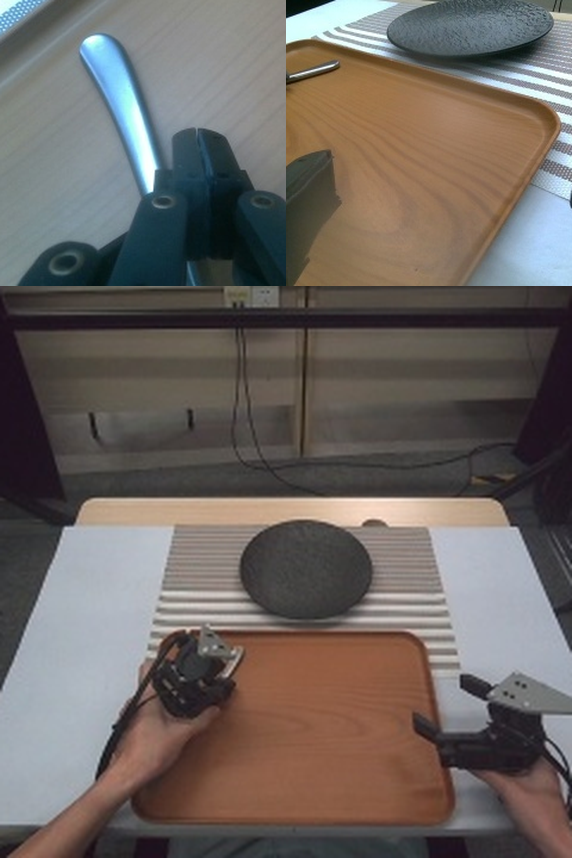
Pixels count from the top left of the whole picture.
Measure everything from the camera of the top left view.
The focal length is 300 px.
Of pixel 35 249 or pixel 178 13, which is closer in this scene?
pixel 35 249

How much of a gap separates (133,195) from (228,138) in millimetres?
42

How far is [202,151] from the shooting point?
3.15 inches

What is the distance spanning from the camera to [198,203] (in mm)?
71

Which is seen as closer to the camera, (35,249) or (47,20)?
(35,249)

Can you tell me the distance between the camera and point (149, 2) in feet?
0.44

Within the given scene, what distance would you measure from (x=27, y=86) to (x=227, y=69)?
0.277ft

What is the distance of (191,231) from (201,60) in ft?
0.26

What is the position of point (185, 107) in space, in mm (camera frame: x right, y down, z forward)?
(17, -14, 119)

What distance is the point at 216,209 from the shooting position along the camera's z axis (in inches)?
2.83

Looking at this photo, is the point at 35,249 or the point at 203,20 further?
the point at 203,20

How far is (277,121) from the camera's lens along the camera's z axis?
0.373ft

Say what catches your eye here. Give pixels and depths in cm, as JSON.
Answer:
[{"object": "slim metal utensil handle", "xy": [118, 87], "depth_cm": 12.1}]

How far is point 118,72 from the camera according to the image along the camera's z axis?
0.404 feet

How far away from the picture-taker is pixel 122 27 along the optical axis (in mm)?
133

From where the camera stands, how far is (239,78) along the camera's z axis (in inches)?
4.74

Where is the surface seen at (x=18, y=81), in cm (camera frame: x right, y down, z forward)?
(-5.2, -2.6, 13.0)
